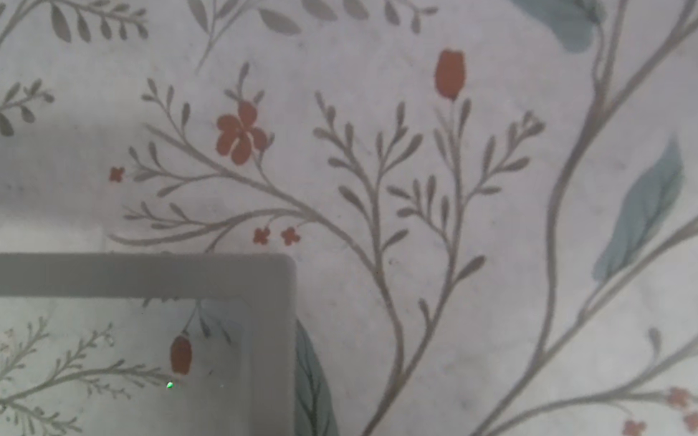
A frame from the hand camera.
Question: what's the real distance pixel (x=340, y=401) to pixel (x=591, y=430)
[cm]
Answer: roughly 5 cm

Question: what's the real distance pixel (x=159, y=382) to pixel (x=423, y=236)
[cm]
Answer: roughly 7 cm

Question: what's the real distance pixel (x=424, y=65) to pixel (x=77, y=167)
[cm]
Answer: roughly 9 cm

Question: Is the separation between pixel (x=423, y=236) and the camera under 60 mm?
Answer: no

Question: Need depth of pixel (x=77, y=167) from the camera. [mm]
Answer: roughly 115 mm

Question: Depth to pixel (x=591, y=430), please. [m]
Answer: roughly 0.11 m

